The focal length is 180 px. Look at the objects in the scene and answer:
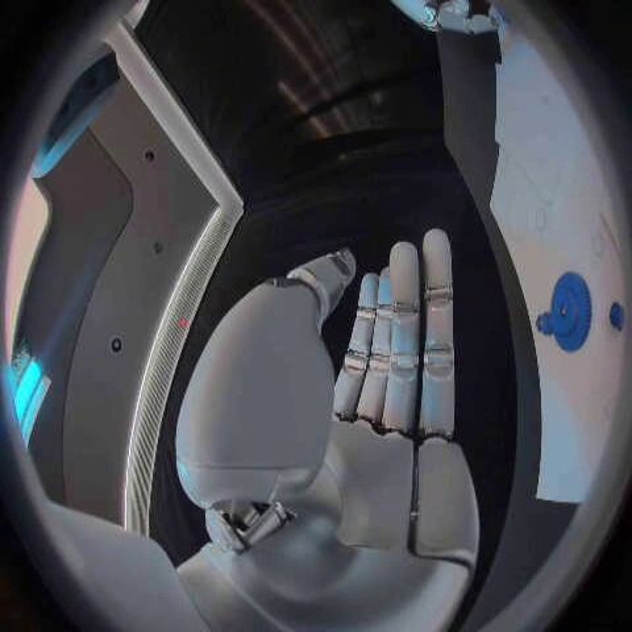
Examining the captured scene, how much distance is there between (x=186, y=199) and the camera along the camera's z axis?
1190 millimetres

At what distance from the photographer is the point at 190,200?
1.22m
